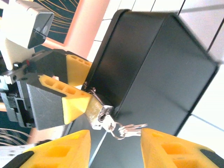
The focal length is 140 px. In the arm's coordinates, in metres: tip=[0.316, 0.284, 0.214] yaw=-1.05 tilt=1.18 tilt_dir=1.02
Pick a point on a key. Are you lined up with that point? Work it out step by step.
Key: at (132, 129)
Spot straight below the gripper: (217, 147)
Gap right in the picture: about -0.030 m
Gap up in the picture: about 0.015 m
Picture right, in the arm's axes = (cos(yaw), sin(yaw)) = (cos(-1.05), sin(-1.05)) = (0.498, -0.867)
Picture up, in the arm's axes = (-sin(yaw), cos(yaw)) = (0.867, 0.498)
Move = gap right * picture right + gap up * picture up = -0.030 * (0.498, -0.867) + 0.015 * (0.867, 0.498) = (-0.002, 0.033) m
New position = tip + move = (0.316, 0.284) + (-0.002, 0.033) = (0.314, 0.317) m
Distance to move = sqrt((-0.002)^2 + 0.033^2) = 0.033 m
Lined up (within 0.02 m)? 0.033 >= 0.02, so no
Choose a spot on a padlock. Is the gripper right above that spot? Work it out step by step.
Padlock: at (97, 112)
Spot straight below the gripper: (217, 147)
Gap right in the picture: about -0.041 m
Gap up in the picture: about 0.028 m
Picture right, in the arm's axes = (cos(yaw), sin(yaw)) = (cos(-1.05), sin(-1.05)) = (0.498, -0.867)
Picture up, in the arm's axes = (-sin(yaw), cos(yaw)) = (0.867, 0.498)
Move = gap right * picture right + gap up * picture up = -0.041 * (0.498, -0.867) + 0.028 * (0.867, 0.498) = (0.004, 0.049) m
New position = tip + move = (0.316, 0.284) + (0.004, 0.049) = (0.320, 0.333) m
Distance to move = sqrt(0.004^2 + 0.049^2) = 0.049 m
Lined up (within 0.02 m)? 0.049 >= 0.02, so no
